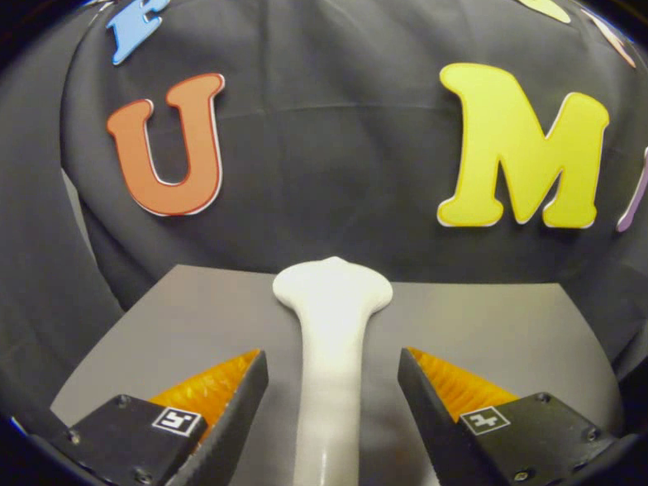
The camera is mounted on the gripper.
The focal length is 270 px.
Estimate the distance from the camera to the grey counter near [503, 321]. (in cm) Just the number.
22.6
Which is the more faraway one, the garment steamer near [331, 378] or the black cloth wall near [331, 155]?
black cloth wall
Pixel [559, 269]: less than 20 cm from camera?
no
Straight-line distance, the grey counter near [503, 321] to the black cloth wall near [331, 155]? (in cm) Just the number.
34.3
